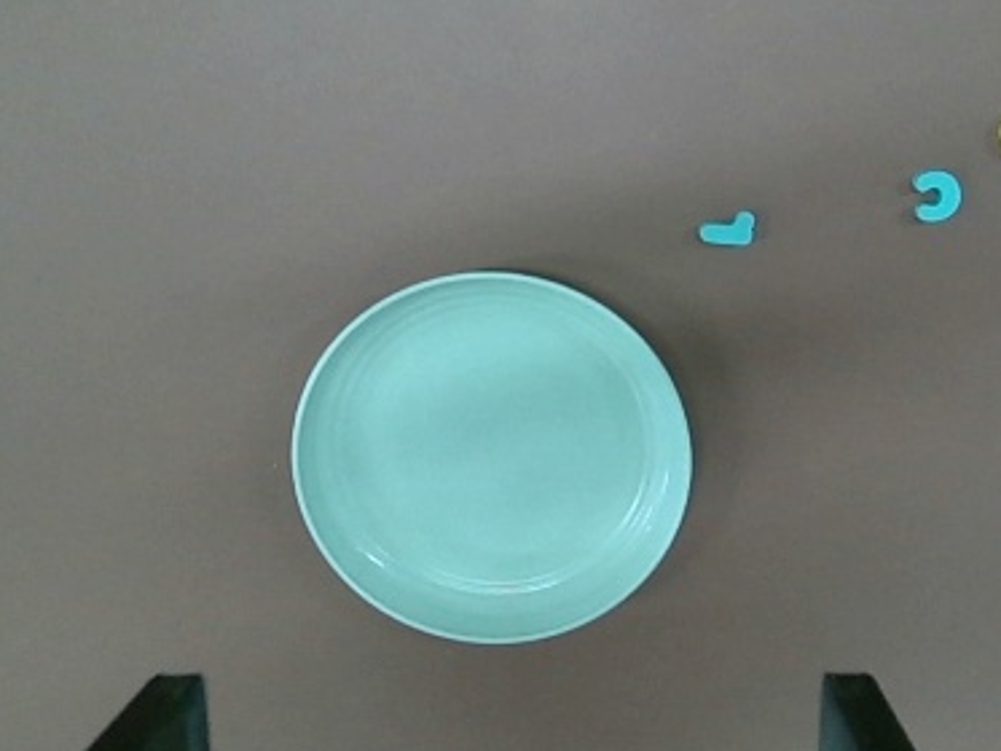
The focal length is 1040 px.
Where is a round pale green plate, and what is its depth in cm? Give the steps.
Pixel: (495, 451)
Opposite edges: (355, 320), (628, 593)
Apparent size = √((628 − 355)² + (593 − 320)²) = 386 px
True size ≈ 19.6 cm
Distance = focal length × true size / apparent size = 1040 × 19.6 / 386 = 52.8 cm
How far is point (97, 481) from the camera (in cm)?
54.6
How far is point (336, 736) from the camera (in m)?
0.584
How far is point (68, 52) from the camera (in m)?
0.492
